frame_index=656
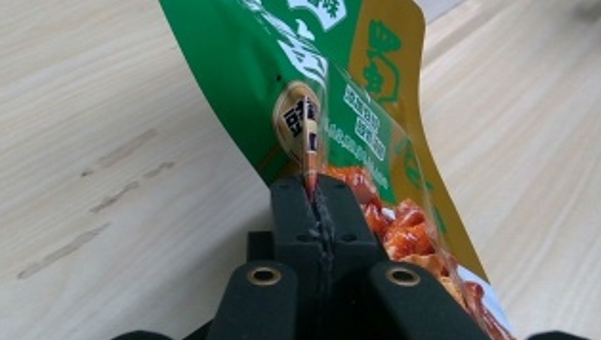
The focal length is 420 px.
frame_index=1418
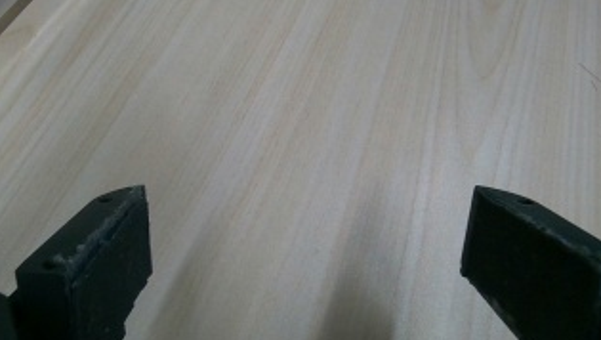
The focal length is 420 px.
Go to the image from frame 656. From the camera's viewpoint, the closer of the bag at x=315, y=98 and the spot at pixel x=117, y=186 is the bag at x=315, y=98.
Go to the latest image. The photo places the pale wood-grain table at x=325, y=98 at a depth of 157 mm.
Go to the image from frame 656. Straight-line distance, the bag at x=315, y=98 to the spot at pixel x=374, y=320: 74 mm.
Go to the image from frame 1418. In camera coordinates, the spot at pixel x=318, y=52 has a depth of 167 mm.
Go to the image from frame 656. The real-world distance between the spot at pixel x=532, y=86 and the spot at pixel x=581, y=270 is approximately 154 mm.
